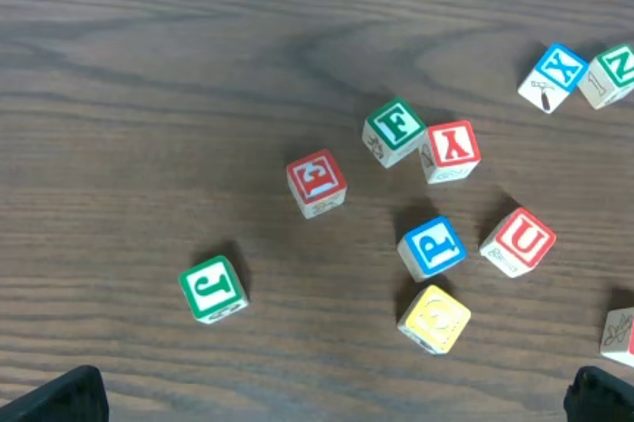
Operator: If you cut the photo vertically between the yellow-faced wooden cube at (436, 318) and the green cube at (209, 283), would the green cube at (209, 283) be on the left-hand piece?
Robot: yes
Operator: Moving the center of a region of interest from the green cube at (209, 283) over to the yellow-faced wooden cube at (436, 318), is the horizontal move to the right or left?
Robot: right
